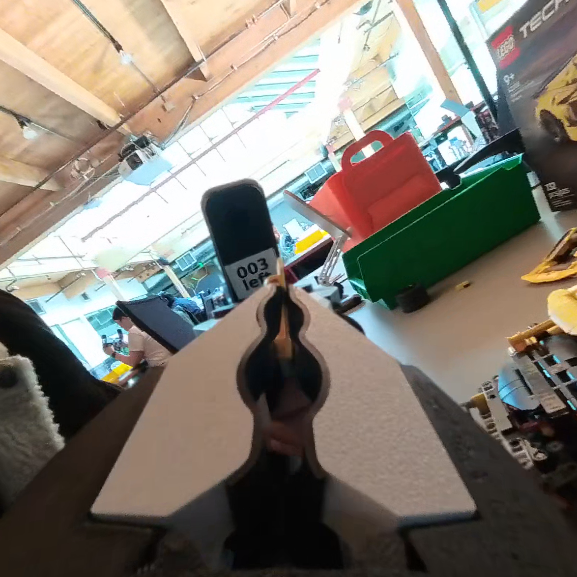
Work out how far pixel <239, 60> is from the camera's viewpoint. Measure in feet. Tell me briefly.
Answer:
Looks like 16.9 ft.
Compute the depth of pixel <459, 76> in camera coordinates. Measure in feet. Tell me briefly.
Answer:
The depth is 17.3 ft.
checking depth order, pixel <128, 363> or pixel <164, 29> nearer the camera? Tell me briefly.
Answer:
pixel <128, 363>
